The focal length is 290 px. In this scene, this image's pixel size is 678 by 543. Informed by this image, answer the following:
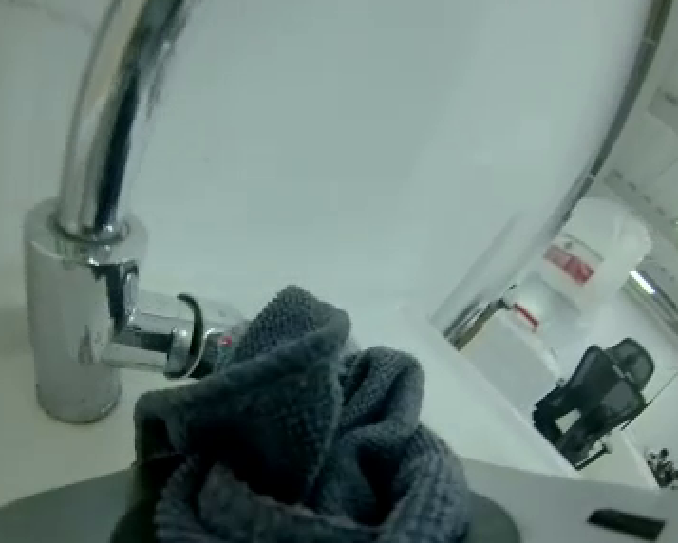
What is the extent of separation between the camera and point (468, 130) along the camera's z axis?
0.347 meters

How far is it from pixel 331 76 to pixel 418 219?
0.884ft

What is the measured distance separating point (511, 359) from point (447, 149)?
683 millimetres

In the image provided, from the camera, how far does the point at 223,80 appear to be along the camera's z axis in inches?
5.44

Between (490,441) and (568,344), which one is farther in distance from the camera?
(568,344)

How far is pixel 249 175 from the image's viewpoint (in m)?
0.191

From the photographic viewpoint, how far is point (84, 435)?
0.110 meters

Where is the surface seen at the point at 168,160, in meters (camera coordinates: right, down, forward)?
(-0.097, -0.067, 0.145)

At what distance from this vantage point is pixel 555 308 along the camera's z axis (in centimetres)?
73.8

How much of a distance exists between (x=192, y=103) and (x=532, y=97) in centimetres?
53.6

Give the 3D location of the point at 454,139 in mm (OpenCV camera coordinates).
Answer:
(147, -167, 341)

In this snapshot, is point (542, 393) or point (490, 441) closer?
point (490, 441)

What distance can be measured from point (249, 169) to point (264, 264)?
0.094 m

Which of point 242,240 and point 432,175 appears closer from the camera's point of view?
point 242,240

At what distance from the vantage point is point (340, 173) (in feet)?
0.826

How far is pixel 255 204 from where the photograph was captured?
0.210 meters

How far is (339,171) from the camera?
24.8 cm

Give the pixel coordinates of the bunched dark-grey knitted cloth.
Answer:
[308,460]
